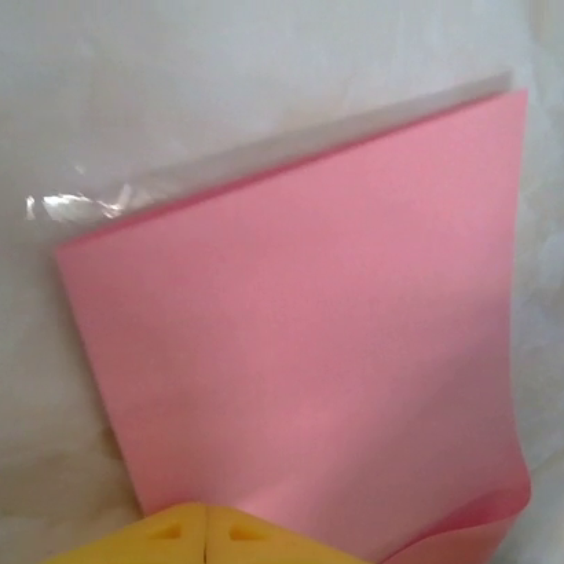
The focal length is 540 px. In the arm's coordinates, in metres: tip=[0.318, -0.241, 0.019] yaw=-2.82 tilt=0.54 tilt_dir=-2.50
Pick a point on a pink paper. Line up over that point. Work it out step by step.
Pink paper: at (296, 329)
Spot straight below the gripper: (190, 512)
Gap right in the picture ≈ 0.021 m
Gap up in the picture ≈ 0.032 m
Picture right, in the arm's axes = (cos(yaw), sin(yaw)) = (cos(-2.82), sin(-2.82)) = (-0.949, -0.316)
Picture up, in the arm's axes = (-sin(yaw), cos(yaw)) = (0.316, -0.949)
Move = gap right * picture right + gap up * picture up = 0.021 * (-0.949, -0.316) + 0.032 * (0.316, -0.949) = (-0.010, -0.037) m
New position = tip + move = (0.318, -0.241) + (-0.010, -0.037) = (0.308, -0.278) m
Length of the move = sqrt((-0.010)^2 + (-0.037)^2) = 0.038 m
Lined up before the move (within 0.02 m)? 0.038 >= 0.02, so no
